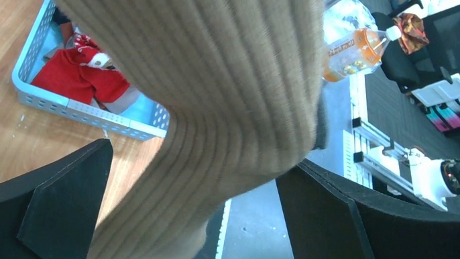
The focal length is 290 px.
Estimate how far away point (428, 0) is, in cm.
287.3
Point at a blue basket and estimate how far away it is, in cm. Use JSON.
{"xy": [123, 123], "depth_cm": 36.9}
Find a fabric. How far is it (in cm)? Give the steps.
Pixel: (413, 41)
Edge pixels: (405, 13), (416, 50)
Apparent size = √((416 − 405)² + (50 − 13)²) = 39 px
Real size ≈ 29.9 cm
Distance from the camera = focal length × real size / apparent size = 290 × 29.9 / 39 = 222.3 cm
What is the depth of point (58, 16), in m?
0.43
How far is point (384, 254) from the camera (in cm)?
6.3
